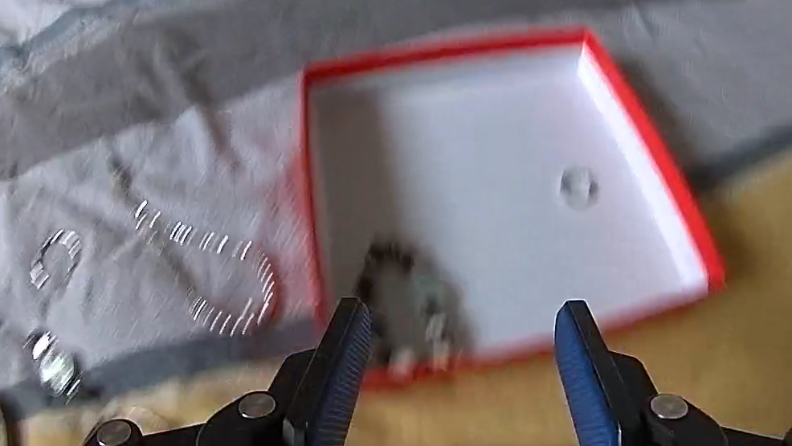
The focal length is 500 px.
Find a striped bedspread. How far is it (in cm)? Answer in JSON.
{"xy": [136, 12], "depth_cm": 41.5}
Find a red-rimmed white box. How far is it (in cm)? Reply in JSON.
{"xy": [515, 161], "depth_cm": 32.1}
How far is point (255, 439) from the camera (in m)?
0.065
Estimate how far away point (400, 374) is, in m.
0.212
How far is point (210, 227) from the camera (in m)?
0.274
